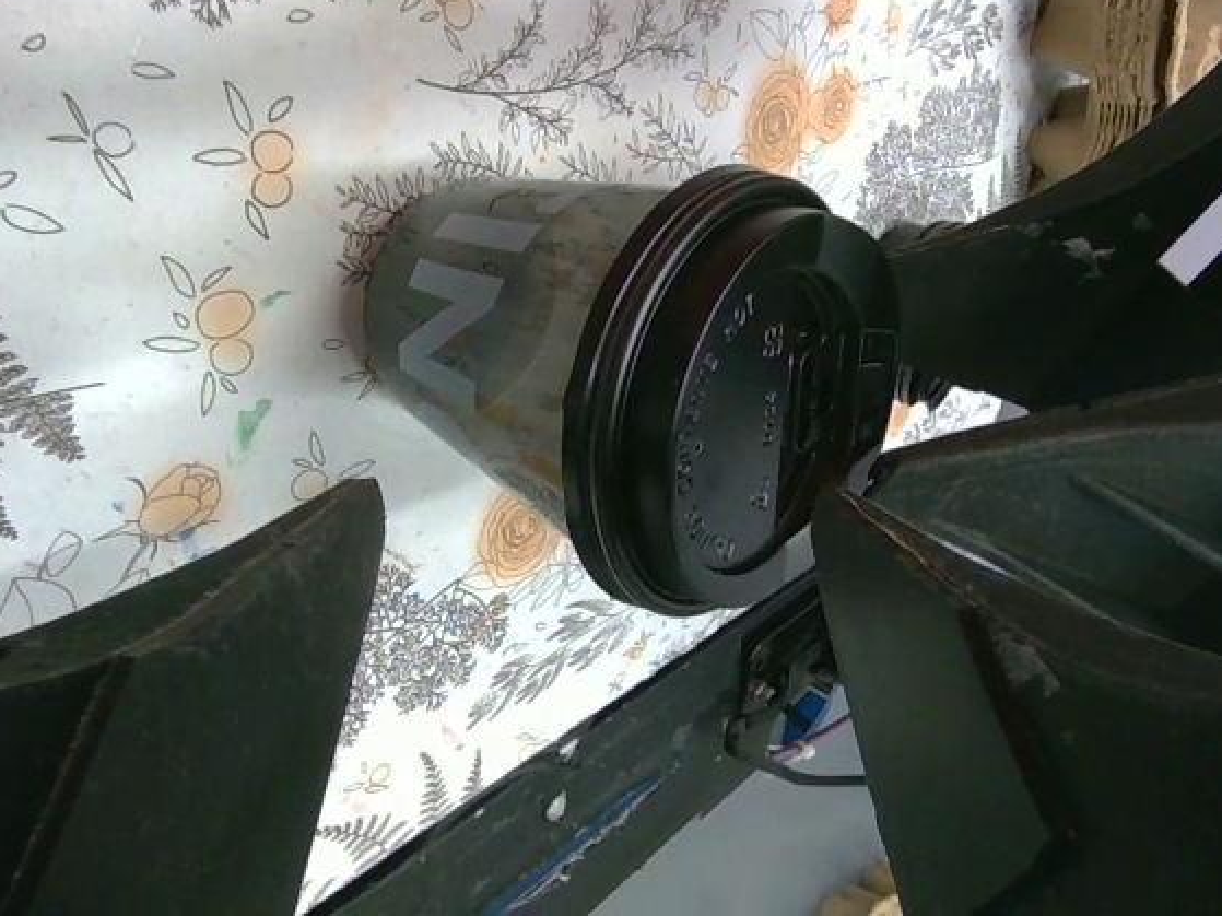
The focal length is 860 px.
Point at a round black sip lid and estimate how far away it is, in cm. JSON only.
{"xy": [733, 381], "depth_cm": 14.7}
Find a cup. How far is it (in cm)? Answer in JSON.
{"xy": [663, 363], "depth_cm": 13.7}
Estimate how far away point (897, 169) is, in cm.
39.9
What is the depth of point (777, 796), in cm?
56.1
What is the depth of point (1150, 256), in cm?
20.8
